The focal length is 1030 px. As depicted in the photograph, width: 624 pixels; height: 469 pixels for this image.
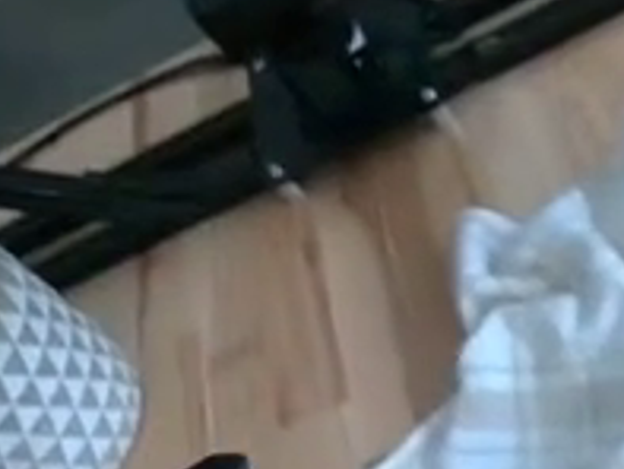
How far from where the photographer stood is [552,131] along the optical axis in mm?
590

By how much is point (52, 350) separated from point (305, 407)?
0.14 m

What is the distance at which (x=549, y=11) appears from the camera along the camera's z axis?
633 millimetres

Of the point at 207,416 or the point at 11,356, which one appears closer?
the point at 11,356

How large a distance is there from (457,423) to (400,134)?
0.23 m

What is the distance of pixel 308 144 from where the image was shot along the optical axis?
2.176 ft

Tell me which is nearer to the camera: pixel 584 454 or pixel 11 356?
pixel 584 454

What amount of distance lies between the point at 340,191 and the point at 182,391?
0.16m

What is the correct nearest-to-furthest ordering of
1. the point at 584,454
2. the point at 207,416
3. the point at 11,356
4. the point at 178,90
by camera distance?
the point at 584,454
the point at 11,356
the point at 207,416
the point at 178,90

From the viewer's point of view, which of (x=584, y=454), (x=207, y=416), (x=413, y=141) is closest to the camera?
(x=584, y=454)

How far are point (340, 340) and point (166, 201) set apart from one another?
17.4cm

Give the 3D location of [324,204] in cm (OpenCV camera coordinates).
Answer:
(1.0, -1.8, 64.9)

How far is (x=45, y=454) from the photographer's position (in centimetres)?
55.9

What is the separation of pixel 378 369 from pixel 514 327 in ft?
0.31

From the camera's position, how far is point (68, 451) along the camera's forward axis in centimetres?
57.0

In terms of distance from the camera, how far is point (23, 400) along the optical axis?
0.54 meters

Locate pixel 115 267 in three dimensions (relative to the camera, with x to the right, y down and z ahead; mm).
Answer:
(-130, 24, 716)

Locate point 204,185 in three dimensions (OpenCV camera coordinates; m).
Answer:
(-0.067, -0.031, 0.687)

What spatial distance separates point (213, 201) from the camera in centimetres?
68.8

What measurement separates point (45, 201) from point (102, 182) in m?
0.04

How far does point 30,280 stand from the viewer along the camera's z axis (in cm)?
57.1

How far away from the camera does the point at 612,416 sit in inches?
16.83
